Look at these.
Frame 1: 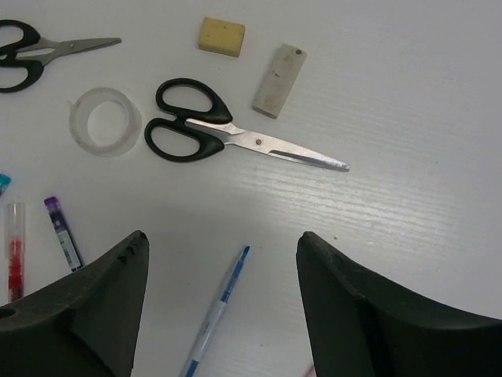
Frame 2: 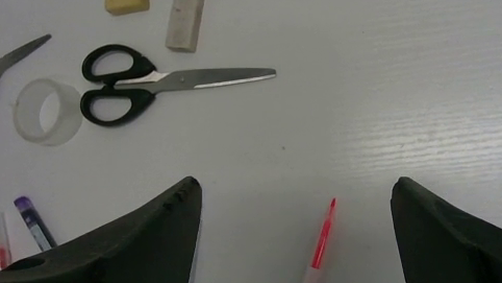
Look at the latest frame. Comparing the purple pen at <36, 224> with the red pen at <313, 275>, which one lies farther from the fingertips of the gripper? purple pen
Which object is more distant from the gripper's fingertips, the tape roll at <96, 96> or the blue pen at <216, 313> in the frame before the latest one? tape roll
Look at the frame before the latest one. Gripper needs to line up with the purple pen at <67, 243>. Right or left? left
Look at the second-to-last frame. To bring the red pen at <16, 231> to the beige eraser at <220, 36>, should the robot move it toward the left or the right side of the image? right
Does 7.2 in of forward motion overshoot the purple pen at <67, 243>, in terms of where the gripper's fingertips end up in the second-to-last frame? Yes.
